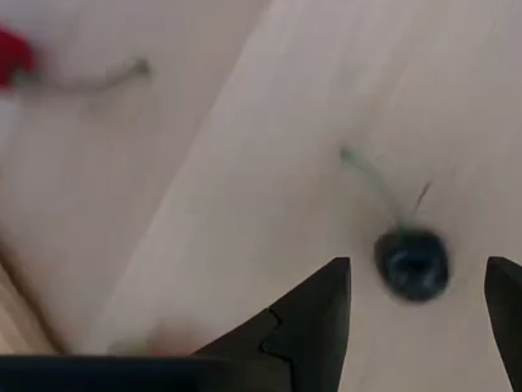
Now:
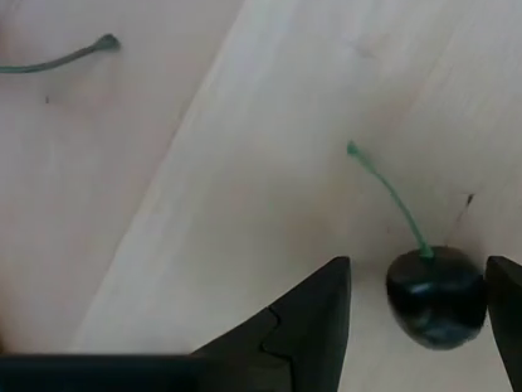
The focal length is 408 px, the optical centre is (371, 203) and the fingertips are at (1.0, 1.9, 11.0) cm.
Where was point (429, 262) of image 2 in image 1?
[404, 234]
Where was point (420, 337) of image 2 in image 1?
[400, 296]
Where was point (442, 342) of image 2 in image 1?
[417, 298]
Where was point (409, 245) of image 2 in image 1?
[388, 225]
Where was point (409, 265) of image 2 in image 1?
[388, 238]
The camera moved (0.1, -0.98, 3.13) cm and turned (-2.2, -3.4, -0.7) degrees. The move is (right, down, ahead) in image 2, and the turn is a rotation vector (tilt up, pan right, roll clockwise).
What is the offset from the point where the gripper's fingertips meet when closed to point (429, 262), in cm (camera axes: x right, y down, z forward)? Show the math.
In image 1: (404, 234)
Lens distortion: small
Corrected for the turn = (404, 234) rotated by (2.2, 3.4, 0.7) degrees = (428, 219)
Shift in y = 219 − 262 = -43 px
Pixels from centre = 219 − 203 = 16 px
Depth = (focal length × move down − pixels from centre × move ahead) / shift = (408 × (-0.98) − 16 × 3.13) / (-43) = (-399.84 − 50.08) / (-43) = -449.92 / (-43) = 10.5 cm
Right of the camera = (x − centre x) × depth / focal length = (429 − 371) × 10.5 / 408 = 1.5 cm
Down from the camera = (y − centre y) × depth / focal length = (262 − 203) × 10.5 / 408 = 1.5 cm
From the fingertips = (right, down, depth) − fingertips = (1.5, 1.5, 10.5) − (1.0, 1.9, 11.0) = (0.5, -0.4, -0.5) cm
Between the fingers? yes
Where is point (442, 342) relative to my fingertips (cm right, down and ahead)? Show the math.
In image 1: (417, 298)
Lens distortion: small
Corrected for the turn = (417, 298) rotated by (2.2, 3.4, 0.7) degrees = (440, 283)
Shift in y = 283 − 342 = -59 px
Pixels from centre = 283 − 203 = 80 px
Depth = (focal length × move down − pixels from centre × move ahead) / shift = (408 × (-0.98) − 80 × 3.13) / (-59) = (-399.84 − 250.4) / (-59) = -650.24 / (-59) = 11.0 cm
Right of the camera = (x − centre x) × depth / focal length = (442 − 371) × 11.0 / 408 = 1.9 cm
Down from the camera = (y − centre y) × depth / focal length = (342 − 203) × 11.0 / 408 = 3.7 cm
From the fingertips = (right, down, depth) − fingertips = (1.9, 3.7, 11.0) − (1.0, 1.9, 11.0) = (0.9, 1.8, 0.0) cm
Between the fingers? maybe
